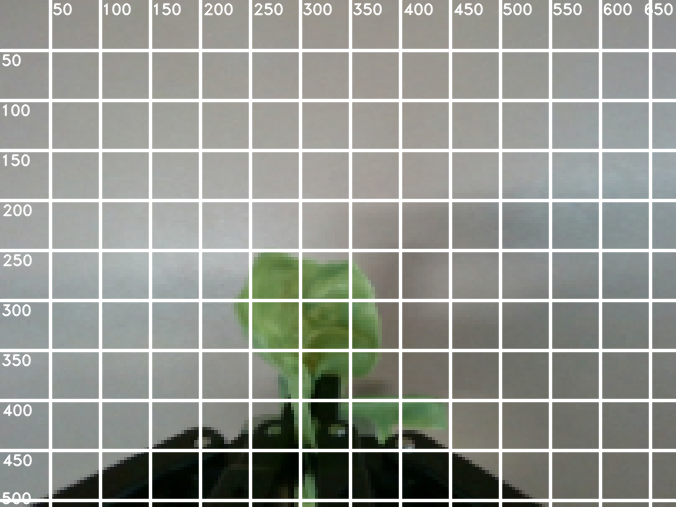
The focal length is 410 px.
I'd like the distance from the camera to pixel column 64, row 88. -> 8.9 inches.
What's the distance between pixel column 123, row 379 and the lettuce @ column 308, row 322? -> 5.8 inches.
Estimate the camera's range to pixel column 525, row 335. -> 8.8 inches.
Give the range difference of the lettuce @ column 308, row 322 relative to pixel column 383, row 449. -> 1.4 inches.
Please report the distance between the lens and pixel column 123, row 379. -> 9.1 inches.
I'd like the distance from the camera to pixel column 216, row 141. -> 8.9 inches.
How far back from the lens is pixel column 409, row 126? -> 8.7 inches.
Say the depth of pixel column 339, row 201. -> 8.8 inches.
